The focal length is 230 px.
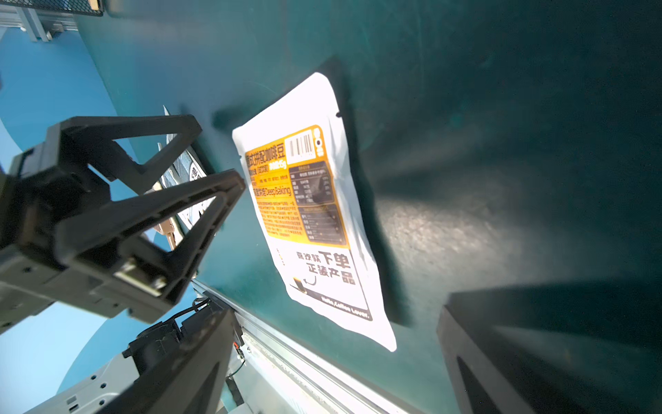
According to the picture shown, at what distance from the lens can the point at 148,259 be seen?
0.125 metres

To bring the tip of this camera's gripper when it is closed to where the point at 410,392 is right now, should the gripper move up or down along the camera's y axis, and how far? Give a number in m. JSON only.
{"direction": "down", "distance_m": 0.053}

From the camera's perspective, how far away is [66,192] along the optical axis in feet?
0.459

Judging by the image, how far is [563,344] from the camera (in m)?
0.074

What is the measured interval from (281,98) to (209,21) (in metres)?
0.079

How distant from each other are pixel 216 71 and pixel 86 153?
11.8cm

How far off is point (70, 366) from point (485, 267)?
0.911 meters

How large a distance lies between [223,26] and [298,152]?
0.090 m

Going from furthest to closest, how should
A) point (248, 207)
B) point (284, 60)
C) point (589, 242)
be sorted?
point (248, 207) > point (284, 60) > point (589, 242)

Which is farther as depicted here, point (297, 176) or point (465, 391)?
point (297, 176)

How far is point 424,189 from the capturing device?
0.088 metres

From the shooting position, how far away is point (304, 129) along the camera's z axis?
0.115 meters

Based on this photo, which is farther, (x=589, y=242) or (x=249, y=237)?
(x=249, y=237)

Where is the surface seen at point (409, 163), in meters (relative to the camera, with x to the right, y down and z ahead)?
(0.030, -0.013, 0.088)

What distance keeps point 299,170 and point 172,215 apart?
0.264ft

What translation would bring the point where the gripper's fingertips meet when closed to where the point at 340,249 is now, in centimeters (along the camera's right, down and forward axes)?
(0.5, -2.6, 3.0)

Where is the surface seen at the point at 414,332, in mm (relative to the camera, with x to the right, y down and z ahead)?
(42, 61, 115)

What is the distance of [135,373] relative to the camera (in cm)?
36.7

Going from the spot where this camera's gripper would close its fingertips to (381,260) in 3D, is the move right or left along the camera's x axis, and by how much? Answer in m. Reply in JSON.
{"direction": "right", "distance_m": 0.025}

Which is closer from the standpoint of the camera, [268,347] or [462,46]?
[462,46]

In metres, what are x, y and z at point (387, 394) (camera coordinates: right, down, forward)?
(0.038, 0.118, 0.151)

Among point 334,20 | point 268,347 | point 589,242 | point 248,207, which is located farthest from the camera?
point 268,347

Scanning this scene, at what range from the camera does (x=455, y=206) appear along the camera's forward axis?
0.269 feet

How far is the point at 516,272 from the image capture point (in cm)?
7.6

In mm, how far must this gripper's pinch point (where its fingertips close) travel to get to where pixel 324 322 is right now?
90

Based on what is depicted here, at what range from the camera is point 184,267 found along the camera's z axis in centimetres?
13.7
